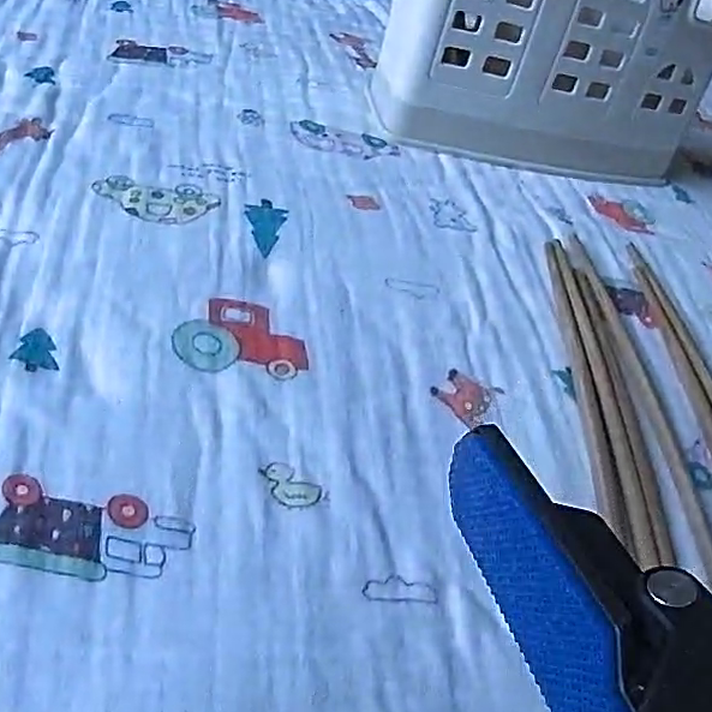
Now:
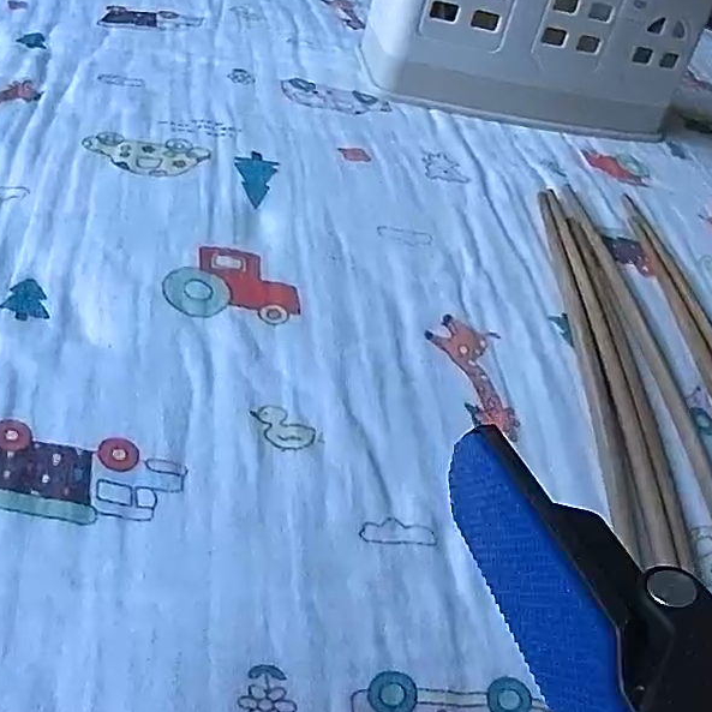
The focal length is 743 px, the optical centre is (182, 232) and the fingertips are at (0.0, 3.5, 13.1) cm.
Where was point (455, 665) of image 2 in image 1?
out of view
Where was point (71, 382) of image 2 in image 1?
[80, 437]
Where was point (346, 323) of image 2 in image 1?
[353, 378]
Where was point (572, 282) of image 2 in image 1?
[576, 335]
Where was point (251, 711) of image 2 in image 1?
out of view
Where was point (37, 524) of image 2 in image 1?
[48, 580]
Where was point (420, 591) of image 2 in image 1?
[420, 647]
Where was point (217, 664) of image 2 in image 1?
out of view
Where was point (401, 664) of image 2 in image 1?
out of view
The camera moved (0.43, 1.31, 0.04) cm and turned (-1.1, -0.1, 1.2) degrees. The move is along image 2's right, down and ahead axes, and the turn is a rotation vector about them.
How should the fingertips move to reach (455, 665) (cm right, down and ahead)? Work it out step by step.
In image 1: out of view, so can't triangulate
Depth ≈ 15.6 cm
Right of the camera ≈ 6.9 cm
Down from the camera ≈ 11.0 cm
Offset = (right, down, depth) − fingertips = (6.9, 11.0, 15.6) − (0.0, 3.5, 13.1) = (6.9, 7.5, 2.5) cm
Between the fingers? no
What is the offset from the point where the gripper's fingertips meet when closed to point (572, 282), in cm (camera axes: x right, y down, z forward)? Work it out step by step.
In image 1: (576, 335)
Lens distortion: too large to triangulate
Depth ≈ 26.3 cm
Right of the camera ≈ 15.3 cm
Down from the camera ≈ 2.0 cm
Offset = (right, down, depth) − fingertips = (15.3, 2.0, 26.3) − (0.0, 3.5, 13.1) = (15.3, -1.5, 13.2) cm
Between the fingers? no
